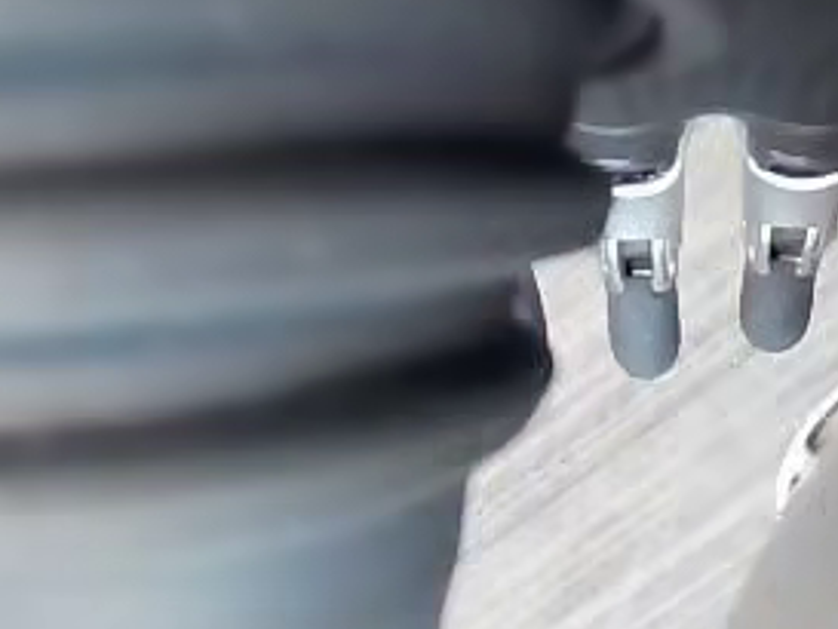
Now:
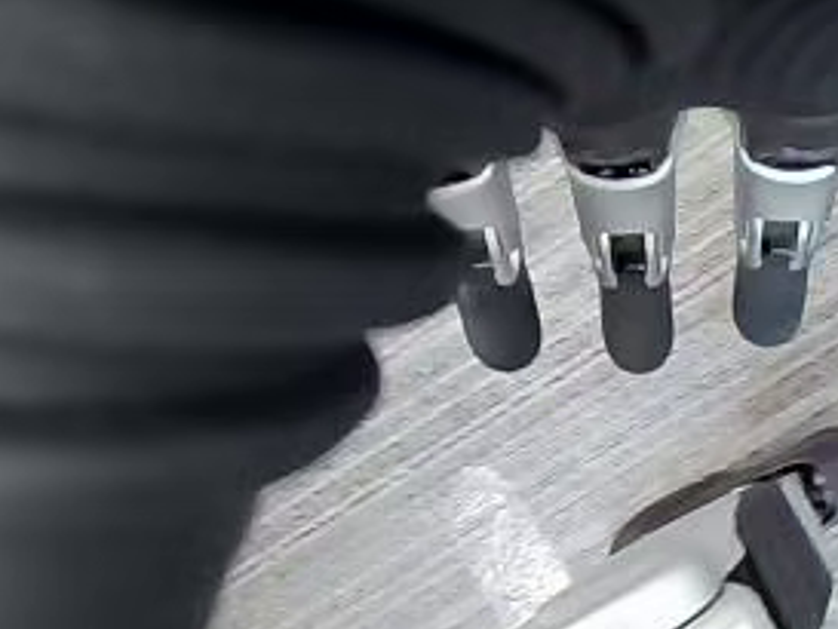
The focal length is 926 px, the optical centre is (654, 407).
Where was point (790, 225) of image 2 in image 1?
on the gripper
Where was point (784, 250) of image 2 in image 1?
on the gripper
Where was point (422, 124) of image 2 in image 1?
on the gripper
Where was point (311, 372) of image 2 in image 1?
on the gripper
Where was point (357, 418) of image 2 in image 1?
on the gripper
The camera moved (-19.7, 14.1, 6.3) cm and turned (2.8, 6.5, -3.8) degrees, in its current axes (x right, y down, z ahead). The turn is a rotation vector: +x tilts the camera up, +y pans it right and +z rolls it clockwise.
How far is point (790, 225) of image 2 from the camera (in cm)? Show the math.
Match in image 1: it moves with the camera, so can't triangulate
Depth ≈ 15.7 cm
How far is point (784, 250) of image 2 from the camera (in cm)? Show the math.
Match in image 1: it moves with the camera, so can't triangulate
Depth ≈ 16.6 cm
